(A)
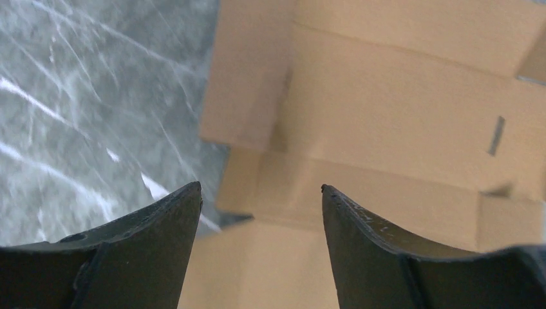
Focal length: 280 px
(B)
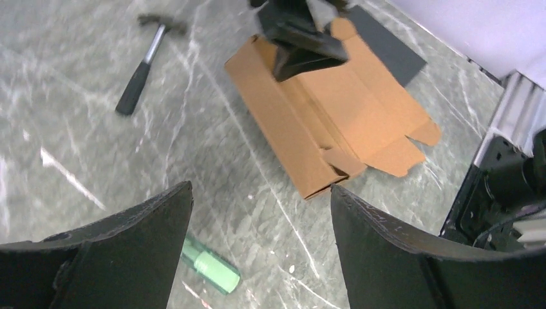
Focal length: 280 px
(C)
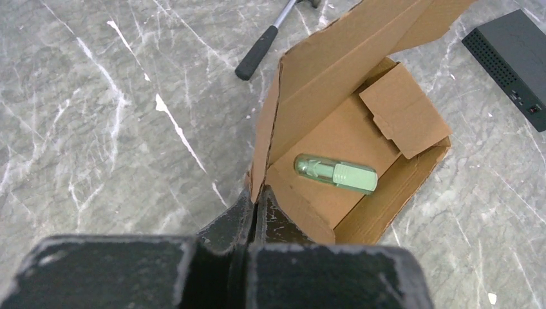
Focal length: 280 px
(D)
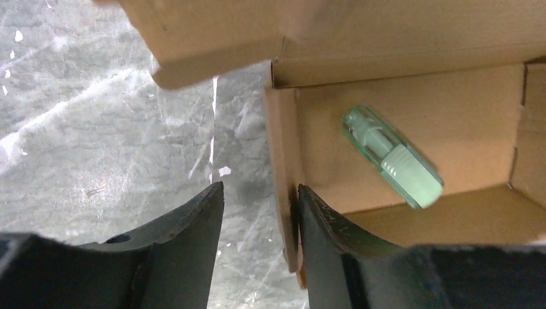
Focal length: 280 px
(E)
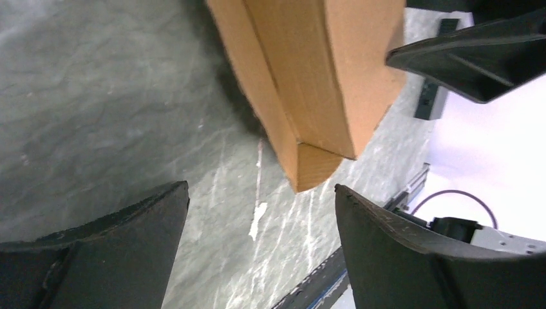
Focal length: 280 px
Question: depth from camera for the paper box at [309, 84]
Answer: 16.2 centimeters.

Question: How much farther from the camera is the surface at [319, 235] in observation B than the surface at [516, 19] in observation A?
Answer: 12.9 centimeters.

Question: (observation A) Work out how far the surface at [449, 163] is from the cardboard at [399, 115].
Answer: 5.7 centimeters.

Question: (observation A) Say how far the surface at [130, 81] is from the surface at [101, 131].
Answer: 4.1 centimeters.

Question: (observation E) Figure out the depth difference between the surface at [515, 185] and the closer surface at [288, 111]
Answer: 43.2 centimeters.

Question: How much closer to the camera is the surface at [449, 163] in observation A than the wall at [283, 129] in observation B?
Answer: 6.3 centimeters.

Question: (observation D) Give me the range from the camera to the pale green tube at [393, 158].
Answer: 16.8 centimeters.

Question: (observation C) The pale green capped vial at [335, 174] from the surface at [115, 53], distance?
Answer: 27.0 centimeters.

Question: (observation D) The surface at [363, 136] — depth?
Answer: 17.0 centimeters.

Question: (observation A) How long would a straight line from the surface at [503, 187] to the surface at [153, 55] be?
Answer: 28.7 centimeters.

